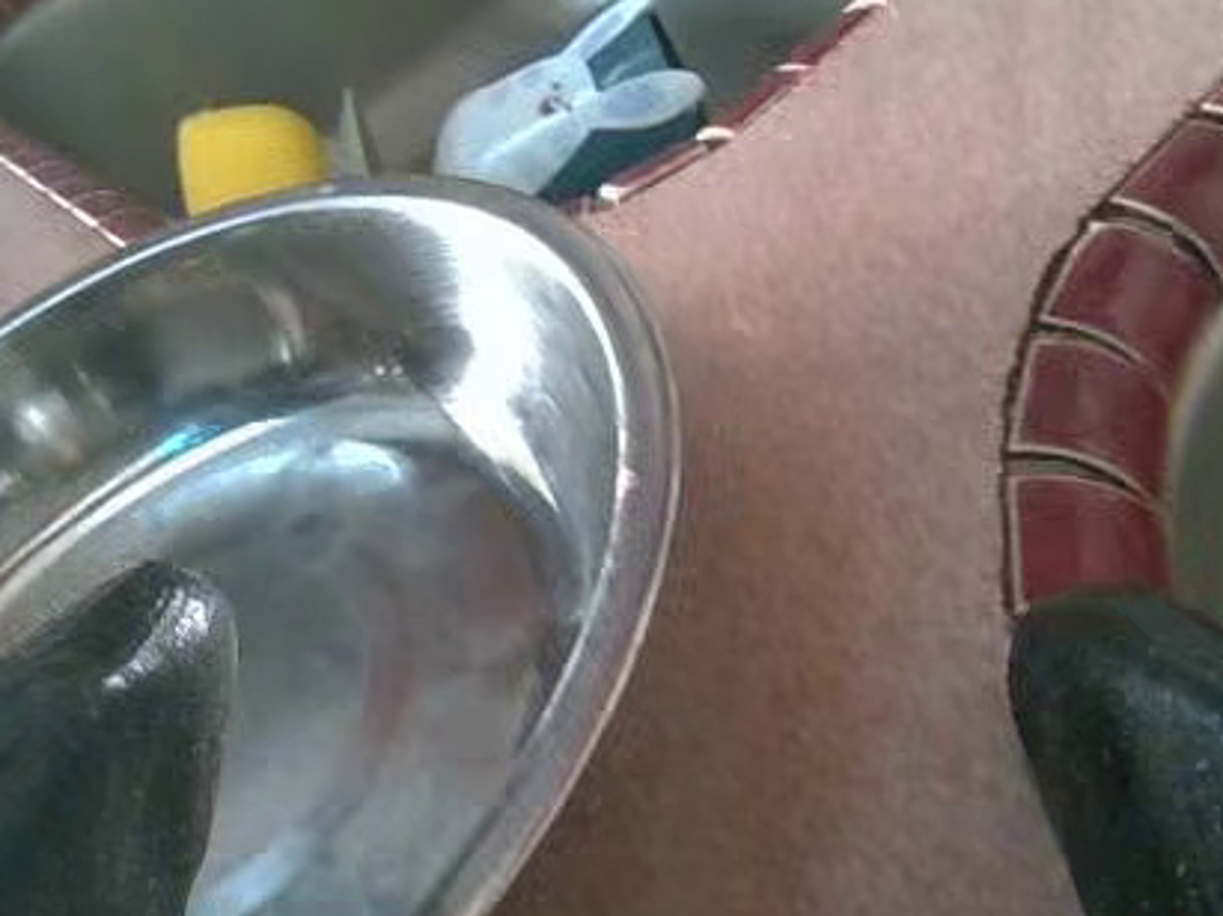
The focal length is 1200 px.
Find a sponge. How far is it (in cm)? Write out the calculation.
Position in the image: (260, 150)
Edges: (178, 168), (317, 133)
Span in pixels = √((317 − 178)² + (168 − 133)²) = 143 px
True span ≈ 5.0 cm
Depth = focal length × true span / span in pixels = 1200 × 5.0 / 143 = 42.0 cm
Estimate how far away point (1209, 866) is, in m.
0.071
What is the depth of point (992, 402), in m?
0.130
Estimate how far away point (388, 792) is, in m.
0.136
